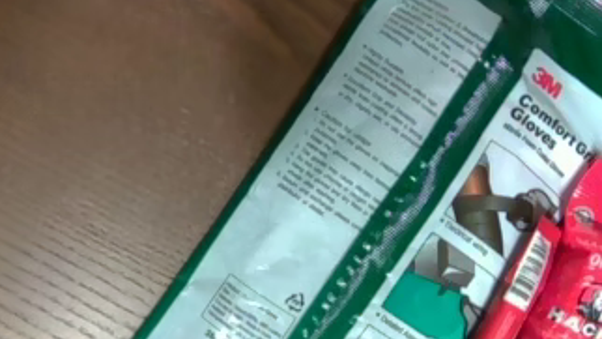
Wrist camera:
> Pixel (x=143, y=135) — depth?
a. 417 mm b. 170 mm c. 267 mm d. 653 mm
c
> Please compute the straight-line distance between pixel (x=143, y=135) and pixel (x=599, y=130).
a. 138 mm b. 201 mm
b
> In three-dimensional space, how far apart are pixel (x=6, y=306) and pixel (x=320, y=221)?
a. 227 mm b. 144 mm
b
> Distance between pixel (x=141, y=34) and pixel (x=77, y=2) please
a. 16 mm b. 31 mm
b
